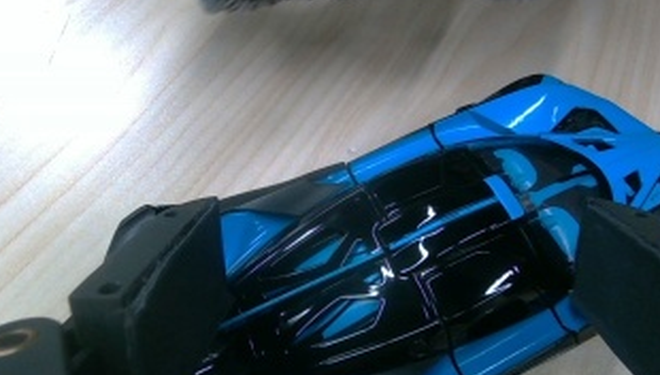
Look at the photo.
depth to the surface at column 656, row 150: 12.0 centimeters
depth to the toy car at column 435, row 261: 10.3 centimeters
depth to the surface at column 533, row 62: 16.9 centimeters
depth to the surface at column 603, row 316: 8.0 centimeters
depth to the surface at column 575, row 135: 12.3 centimeters
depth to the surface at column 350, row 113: 16.3 centimeters
